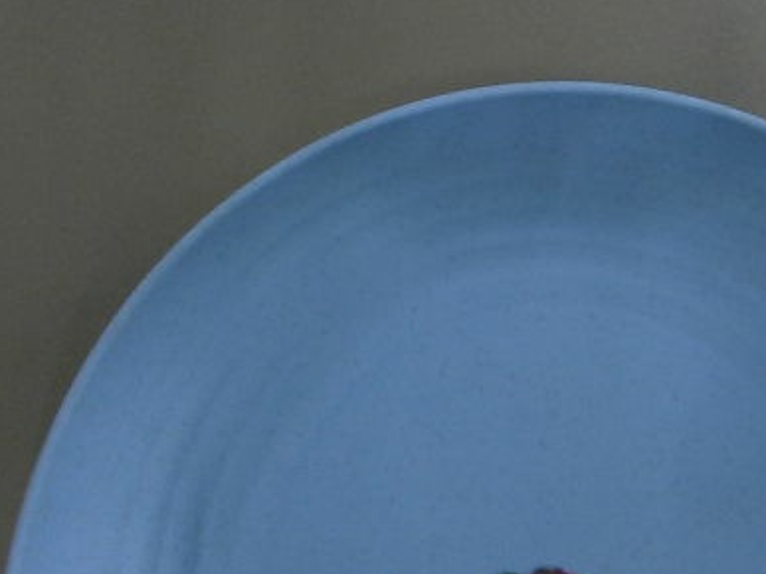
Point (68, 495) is 1.0in above the table.
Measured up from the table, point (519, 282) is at 0.0in.
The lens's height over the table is 8.7in.
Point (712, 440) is 0.0in above the table.
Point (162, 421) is 0.7in above the table.
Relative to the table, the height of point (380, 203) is 0.7in.
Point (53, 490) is 1.1in above the table.
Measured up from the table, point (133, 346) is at 1.1in.
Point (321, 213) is 0.8in above the table.
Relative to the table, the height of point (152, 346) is 1.0in.
